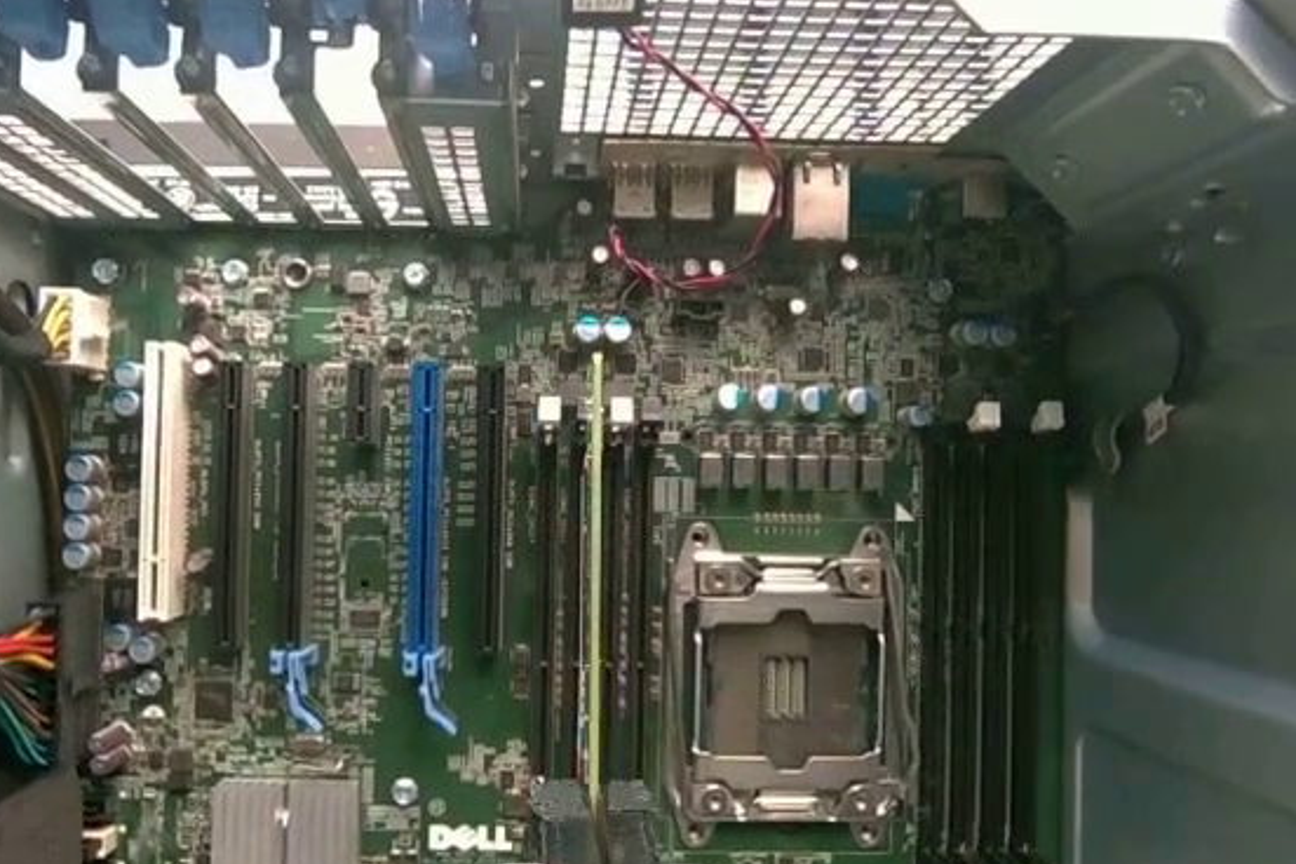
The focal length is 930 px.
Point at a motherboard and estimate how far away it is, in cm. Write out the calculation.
Location: (515, 517)
Edge pixels: (105, 586), (1054, 569)
Size in the image = sqrt((1054 - 105)^2 + (586 - 569)^2) = 949 px
Physical size: about 30.7 cm
Depth = focal length * physical size / size in the image = 930 * 30.7 / 949 = 30.1 cm
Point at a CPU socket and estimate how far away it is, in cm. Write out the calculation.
Location: (775, 651)
Edge pixels: (784, 555), (784, 822)
Size in the image = 822 - 555 = 267 px
Physical size: about 8.5 cm
Depth = focal length * physical size / size in the image = 930 * 8.5 / 267 = 29.6 cm
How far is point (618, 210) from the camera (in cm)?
28.7
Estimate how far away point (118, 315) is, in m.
0.299
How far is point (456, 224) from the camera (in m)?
0.289
